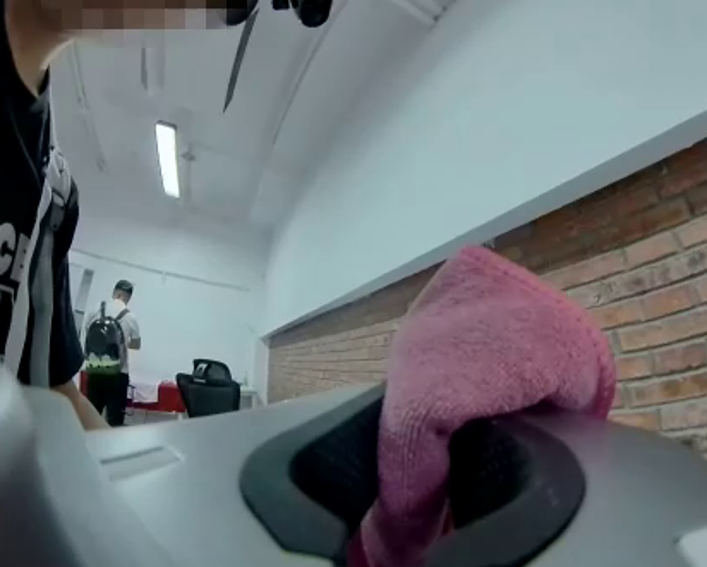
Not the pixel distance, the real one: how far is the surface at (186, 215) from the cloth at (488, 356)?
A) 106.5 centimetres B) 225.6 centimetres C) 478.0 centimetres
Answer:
C
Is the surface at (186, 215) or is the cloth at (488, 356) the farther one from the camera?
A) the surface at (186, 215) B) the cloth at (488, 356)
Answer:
A
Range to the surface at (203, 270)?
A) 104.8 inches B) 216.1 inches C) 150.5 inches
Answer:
C
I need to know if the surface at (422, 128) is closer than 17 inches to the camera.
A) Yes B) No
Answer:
B
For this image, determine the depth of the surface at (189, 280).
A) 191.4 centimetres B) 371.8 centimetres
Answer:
B
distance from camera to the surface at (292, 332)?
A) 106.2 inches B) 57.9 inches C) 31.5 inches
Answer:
A
